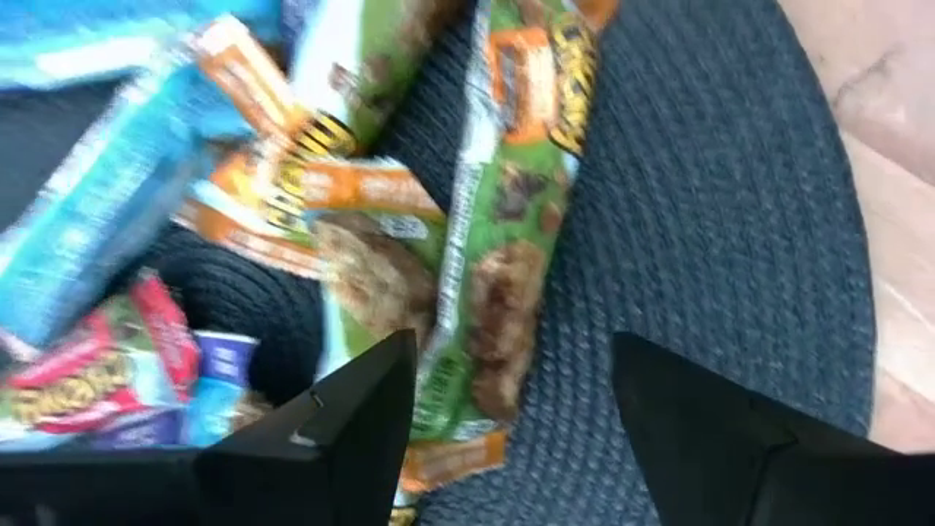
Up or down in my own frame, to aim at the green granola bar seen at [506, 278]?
Up
